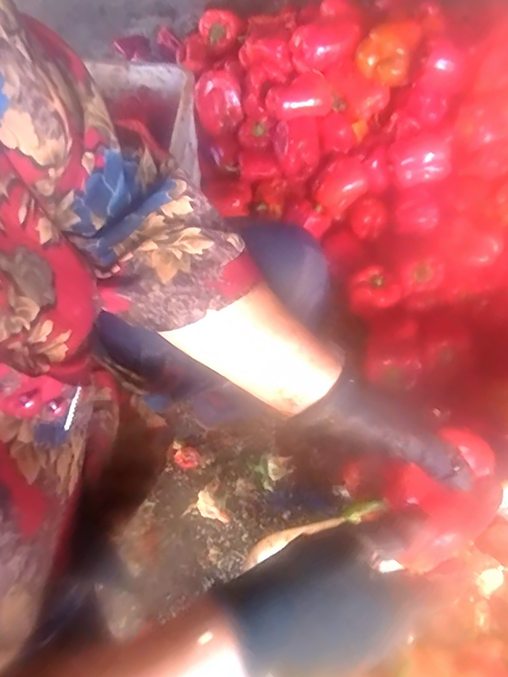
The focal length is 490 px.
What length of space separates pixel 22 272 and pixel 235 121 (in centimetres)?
86.8

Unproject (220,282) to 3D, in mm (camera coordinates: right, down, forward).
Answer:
(-23, -38, 329)

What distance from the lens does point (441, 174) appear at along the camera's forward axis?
0.82m

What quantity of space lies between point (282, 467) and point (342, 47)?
0.74m

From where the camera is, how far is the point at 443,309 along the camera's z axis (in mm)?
790

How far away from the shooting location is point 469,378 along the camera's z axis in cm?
70.0

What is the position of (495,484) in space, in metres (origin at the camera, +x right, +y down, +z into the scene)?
(0.196, 0.119, 0.394)

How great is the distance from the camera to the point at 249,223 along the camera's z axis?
404 millimetres

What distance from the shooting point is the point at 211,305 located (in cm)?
33.0

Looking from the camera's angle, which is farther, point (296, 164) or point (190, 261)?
point (296, 164)

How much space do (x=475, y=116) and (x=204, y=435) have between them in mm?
660

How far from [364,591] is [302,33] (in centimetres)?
91.2

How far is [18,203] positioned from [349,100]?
80.7 cm

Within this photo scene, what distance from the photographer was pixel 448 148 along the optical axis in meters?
0.80

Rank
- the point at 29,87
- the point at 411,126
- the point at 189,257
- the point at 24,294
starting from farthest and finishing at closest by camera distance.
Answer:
the point at 411,126
the point at 189,257
the point at 24,294
the point at 29,87

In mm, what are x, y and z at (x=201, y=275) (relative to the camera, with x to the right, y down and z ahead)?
(-35, -42, 326)

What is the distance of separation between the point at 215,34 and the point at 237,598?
1.22 m

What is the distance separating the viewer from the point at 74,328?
0.862 feet

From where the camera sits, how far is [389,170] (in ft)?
2.79

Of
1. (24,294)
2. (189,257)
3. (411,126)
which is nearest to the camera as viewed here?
(24,294)

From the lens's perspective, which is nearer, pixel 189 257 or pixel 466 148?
pixel 189 257

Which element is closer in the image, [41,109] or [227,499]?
[41,109]

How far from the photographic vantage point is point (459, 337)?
73.5 centimetres
